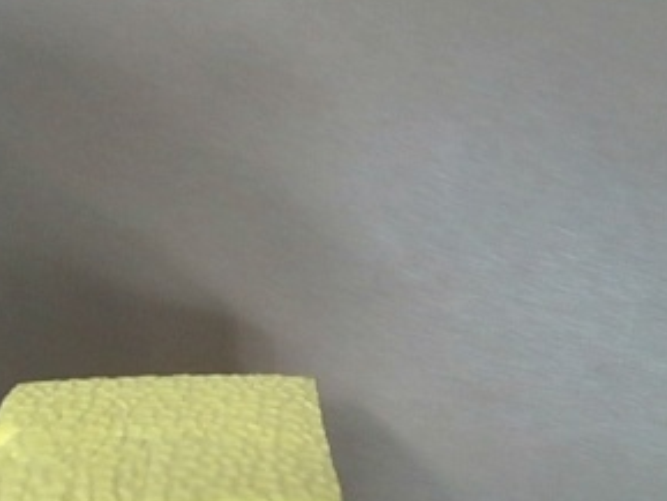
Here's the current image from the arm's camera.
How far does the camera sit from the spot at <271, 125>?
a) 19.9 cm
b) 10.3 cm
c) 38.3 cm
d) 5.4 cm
a) 19.9 cm
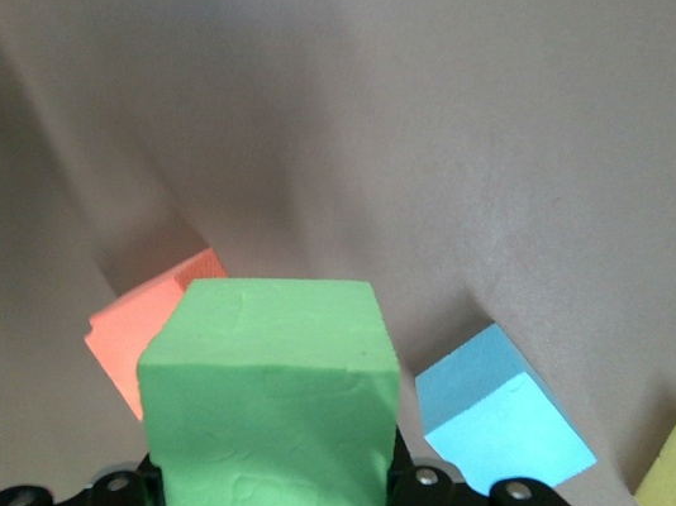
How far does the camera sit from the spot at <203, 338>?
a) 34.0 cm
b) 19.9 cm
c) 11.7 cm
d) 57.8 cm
c) 11.7 cm
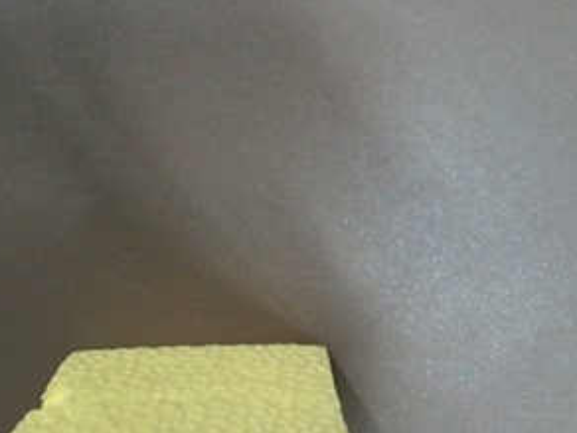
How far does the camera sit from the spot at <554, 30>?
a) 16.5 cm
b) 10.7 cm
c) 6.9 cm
a) 16.5 cm
